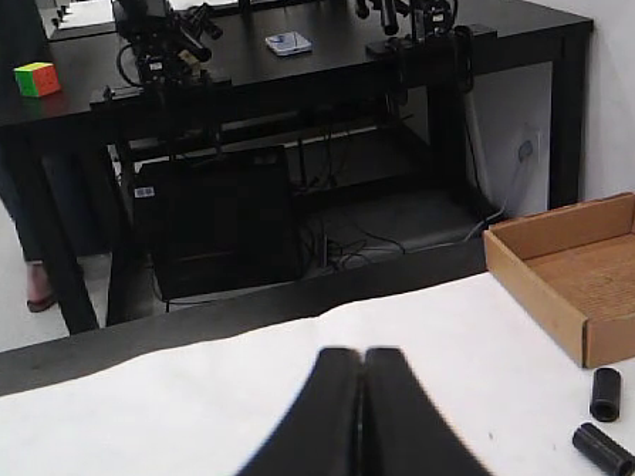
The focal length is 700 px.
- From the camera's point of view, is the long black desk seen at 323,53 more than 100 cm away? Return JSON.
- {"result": true}
